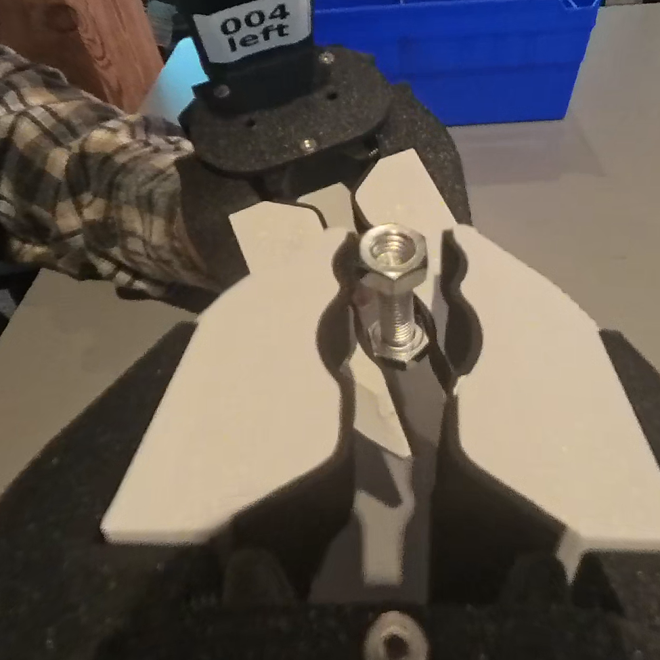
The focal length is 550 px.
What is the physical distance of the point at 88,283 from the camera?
0.367 metres

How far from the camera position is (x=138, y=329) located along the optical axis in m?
0.333

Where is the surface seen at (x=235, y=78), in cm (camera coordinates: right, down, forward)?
(-3.3, -9.3, 19.6)

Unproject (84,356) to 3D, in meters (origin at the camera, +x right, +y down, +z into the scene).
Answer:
(-0.130, 0.011, 0.323)

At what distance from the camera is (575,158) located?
0.384 metres

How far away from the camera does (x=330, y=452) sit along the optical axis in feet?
0.243

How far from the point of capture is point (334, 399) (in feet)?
0.268

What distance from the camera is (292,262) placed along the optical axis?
11.1 cm

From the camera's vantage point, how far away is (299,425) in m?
0.078

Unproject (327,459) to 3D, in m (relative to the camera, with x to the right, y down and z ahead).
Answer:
(0.001, 0.016, 0.073)

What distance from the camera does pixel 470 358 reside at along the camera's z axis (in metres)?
0.091

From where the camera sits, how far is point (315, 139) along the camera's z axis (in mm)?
182
